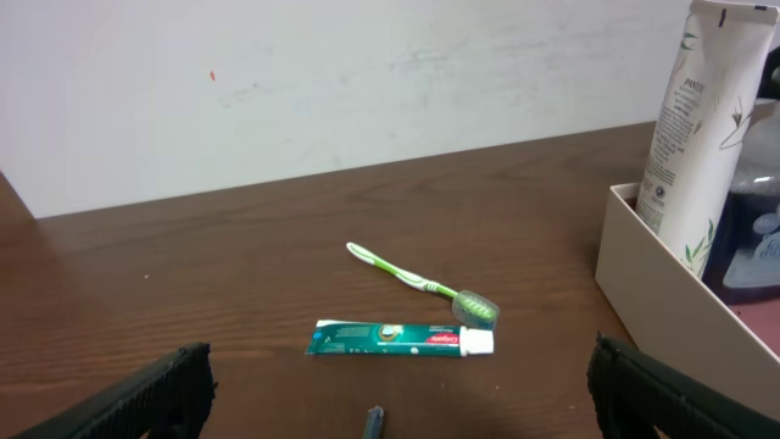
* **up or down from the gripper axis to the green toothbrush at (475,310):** Down.
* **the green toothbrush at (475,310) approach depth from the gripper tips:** 17.4 cm.
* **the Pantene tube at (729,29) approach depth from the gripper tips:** 15.1 cm.
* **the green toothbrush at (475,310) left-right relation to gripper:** Right.
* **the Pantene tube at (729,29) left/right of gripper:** Right.
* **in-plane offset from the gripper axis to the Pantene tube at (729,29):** 17.1 cm to the right and 7.1 cm up.
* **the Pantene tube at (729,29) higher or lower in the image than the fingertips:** Higher.
